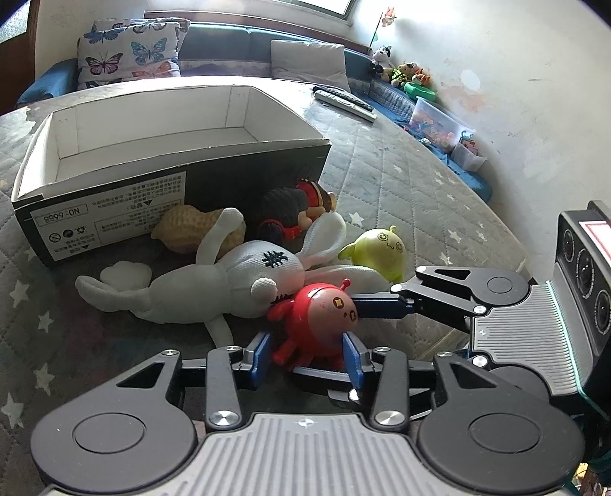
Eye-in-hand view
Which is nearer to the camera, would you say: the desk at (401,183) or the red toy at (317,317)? red toy
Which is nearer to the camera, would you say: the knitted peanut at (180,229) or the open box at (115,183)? open box
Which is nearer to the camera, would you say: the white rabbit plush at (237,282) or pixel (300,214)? white rabbit plush at (237,282)
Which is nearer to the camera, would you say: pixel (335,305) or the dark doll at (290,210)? pixel (335,305)
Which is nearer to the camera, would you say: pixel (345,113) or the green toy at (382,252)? green toy at (382,252)
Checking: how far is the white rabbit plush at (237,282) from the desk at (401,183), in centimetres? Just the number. 34.2
